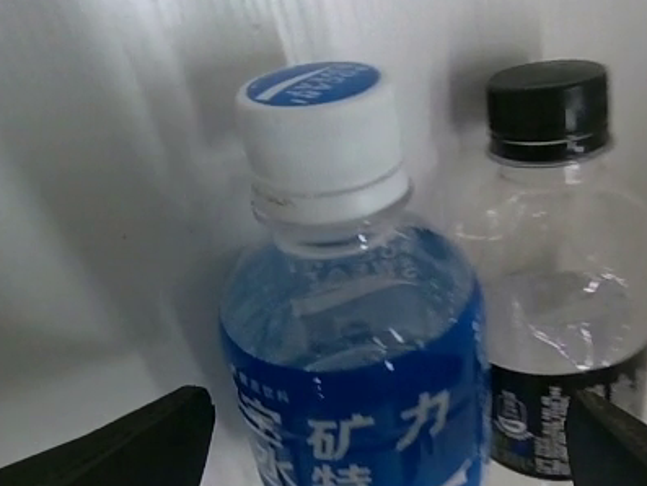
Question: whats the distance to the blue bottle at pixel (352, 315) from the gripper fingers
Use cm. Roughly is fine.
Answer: approx. 3 centimetres

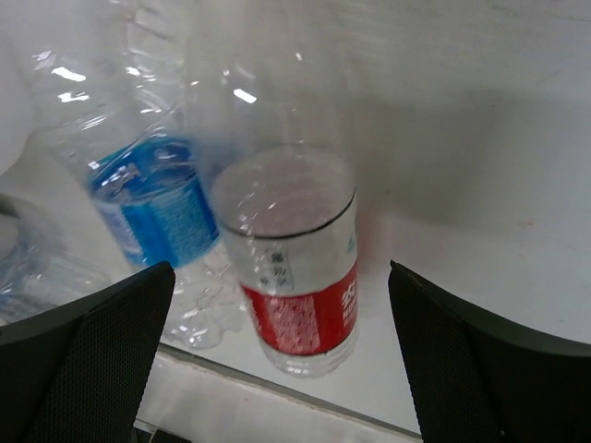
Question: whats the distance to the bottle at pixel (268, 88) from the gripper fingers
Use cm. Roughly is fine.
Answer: approx. 8 centimetres

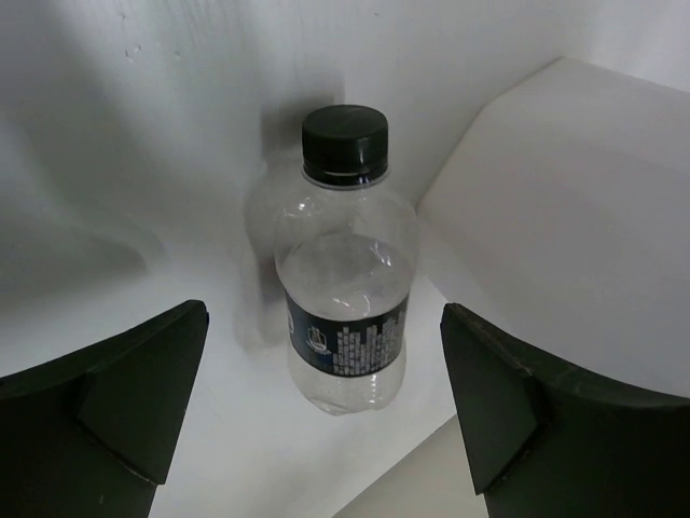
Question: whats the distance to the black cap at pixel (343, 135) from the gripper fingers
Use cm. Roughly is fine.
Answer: approx. 6 centimetres

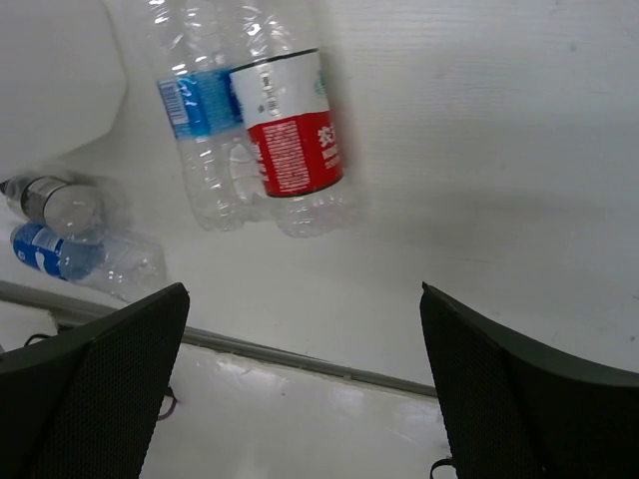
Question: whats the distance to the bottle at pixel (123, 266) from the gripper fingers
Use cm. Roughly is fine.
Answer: approx. 42 centimetres

